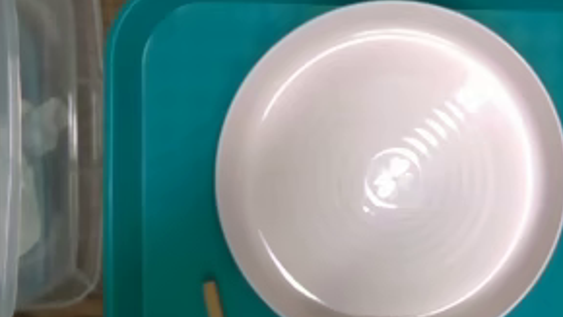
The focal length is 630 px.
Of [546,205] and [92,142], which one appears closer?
[546,205]

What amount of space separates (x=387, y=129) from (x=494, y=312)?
0.115 m

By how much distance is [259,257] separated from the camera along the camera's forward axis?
34.2 centimetres

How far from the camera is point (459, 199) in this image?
0.339m

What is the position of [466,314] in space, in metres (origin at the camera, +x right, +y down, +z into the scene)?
(0.101, 0.085, 0.331)

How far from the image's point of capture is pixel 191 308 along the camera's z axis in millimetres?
354

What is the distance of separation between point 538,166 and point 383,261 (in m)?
0.101

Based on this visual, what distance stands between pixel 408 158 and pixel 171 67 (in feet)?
0.450

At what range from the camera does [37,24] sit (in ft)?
1.044

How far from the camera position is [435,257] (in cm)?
34.0

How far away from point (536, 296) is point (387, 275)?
3.45 inches

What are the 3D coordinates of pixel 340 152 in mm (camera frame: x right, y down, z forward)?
(33, -3, 345)

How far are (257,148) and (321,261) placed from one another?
0.070 m

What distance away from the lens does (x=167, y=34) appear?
1.177 feet

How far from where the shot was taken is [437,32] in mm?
334

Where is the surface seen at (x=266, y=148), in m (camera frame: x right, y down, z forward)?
(-0.006, -0.005, 0.347)

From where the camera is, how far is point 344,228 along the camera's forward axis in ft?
1.131

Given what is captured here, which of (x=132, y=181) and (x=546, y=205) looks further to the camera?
(x=132, y=181)

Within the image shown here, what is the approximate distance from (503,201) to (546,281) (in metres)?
0.054

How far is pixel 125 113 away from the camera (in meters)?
0.353
